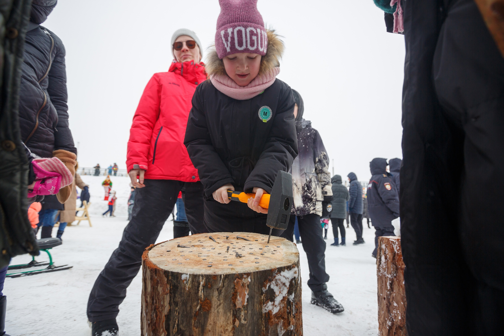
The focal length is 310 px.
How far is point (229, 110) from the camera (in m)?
1.212
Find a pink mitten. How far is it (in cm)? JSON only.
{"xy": [50, 176], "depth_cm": 99.2}
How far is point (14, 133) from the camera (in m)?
0.587
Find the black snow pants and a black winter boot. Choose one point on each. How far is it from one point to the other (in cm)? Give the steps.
Black snow pants: at (140, 239), depth ≈ 132.2 cm
Black winter boot: at (326, 302), depth ≈ 162.9 cm
Gap across the image ≈ 96.1 cm
Depth gap = 162.9 - 132.2 = 30.7 cm
Total distance = sqrt(gap across the image^2 + depth gap^2) = sqrt(96.1^2 + 30.7^2) = 100.9 cm
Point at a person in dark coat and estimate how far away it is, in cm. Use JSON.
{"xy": [240, 126], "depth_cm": 120.5}
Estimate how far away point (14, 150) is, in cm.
59.1
